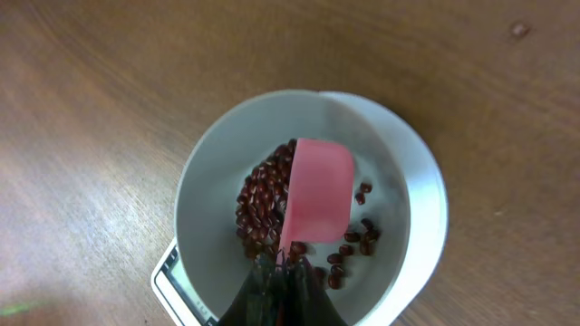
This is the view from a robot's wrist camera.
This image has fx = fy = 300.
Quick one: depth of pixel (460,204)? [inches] 7.4 in
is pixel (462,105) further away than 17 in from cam no
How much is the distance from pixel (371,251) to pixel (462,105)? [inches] 4.8 in
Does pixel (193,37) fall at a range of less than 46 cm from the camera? yes
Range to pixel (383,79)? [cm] 22.2 cm
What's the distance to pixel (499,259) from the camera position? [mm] 174 mm
